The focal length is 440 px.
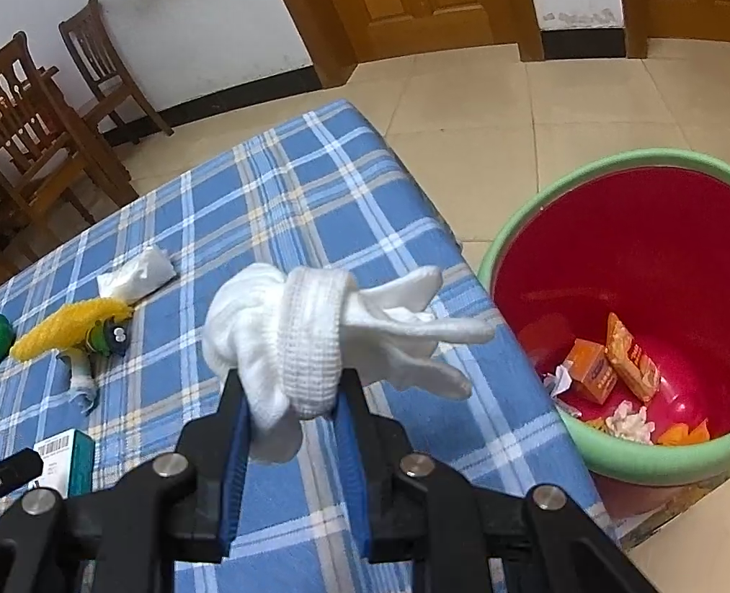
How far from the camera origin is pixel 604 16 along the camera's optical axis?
1.225 metres

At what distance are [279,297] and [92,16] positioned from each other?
94.38 inches

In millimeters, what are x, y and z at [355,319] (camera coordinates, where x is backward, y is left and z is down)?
(-121, 3, 6)

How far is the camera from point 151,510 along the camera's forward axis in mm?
60

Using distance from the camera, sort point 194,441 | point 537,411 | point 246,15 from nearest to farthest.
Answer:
point 194,441 < point 537,411 < point 246,15

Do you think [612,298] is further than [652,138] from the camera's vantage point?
No

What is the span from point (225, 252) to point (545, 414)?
0.849 ft

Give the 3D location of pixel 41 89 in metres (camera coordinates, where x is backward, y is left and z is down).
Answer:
(-1.105, 1.100, -0.723)

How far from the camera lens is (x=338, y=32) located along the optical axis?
173.8 centimetres

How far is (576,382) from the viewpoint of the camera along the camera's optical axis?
40.8 cm

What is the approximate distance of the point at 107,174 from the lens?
1.497 metres

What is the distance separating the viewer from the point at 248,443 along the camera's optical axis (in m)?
0.101

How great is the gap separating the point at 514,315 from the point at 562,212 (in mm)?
90

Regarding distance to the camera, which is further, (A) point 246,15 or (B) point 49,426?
(A) point 246,15

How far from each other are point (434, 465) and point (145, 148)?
258.4cm

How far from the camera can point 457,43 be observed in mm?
1678

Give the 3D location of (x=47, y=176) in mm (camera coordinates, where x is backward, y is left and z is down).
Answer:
(-1242, 1123, -425)

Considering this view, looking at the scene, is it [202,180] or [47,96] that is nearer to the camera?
[202,180]

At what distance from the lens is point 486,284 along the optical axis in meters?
0.278

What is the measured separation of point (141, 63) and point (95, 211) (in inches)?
33.16

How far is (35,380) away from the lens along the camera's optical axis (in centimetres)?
31.1

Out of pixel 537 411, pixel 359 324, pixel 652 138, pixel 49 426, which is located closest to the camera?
pixel 359 324

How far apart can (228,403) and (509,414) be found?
0.136 meters
